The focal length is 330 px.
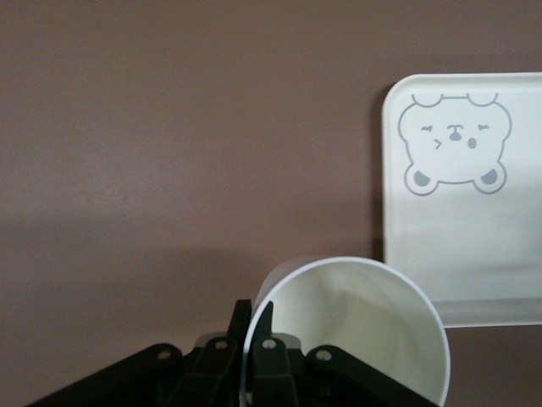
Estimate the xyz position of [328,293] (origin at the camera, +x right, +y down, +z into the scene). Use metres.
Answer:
(0.033, 0.053, 0.201)

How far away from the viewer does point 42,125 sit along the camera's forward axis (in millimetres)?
286

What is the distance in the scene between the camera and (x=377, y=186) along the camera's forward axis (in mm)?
294

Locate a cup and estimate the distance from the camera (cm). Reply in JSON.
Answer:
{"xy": [356, 331], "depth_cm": 19.2}

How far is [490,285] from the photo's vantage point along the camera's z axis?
0.970ft

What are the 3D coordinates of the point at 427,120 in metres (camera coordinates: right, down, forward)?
(0.136, -0.077, 0.290)

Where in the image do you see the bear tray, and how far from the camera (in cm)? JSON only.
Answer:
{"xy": [474, 255], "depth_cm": 29.5}

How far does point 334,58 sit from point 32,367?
386 mm

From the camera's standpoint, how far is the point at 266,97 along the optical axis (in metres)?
0.29

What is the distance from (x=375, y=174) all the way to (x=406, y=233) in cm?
6.0

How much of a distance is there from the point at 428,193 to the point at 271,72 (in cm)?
17.6

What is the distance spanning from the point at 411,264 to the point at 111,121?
0.29m

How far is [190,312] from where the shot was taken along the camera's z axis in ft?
0.96

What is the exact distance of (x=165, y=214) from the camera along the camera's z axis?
11.44 inches

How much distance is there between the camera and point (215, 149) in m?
0.29

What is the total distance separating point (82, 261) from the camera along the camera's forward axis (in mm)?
290
